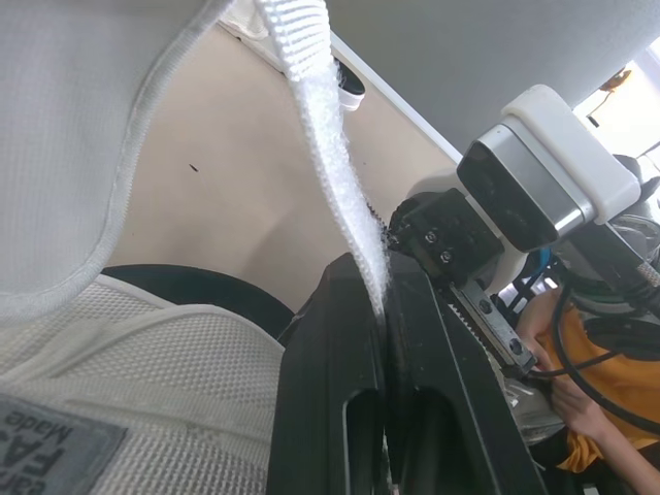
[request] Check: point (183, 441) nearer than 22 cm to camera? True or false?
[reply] true
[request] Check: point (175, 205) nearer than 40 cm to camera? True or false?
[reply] true
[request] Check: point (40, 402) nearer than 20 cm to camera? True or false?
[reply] true
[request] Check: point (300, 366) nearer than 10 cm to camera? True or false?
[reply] true
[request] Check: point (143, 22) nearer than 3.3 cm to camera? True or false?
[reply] false
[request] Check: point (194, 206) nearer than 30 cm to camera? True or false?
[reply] true
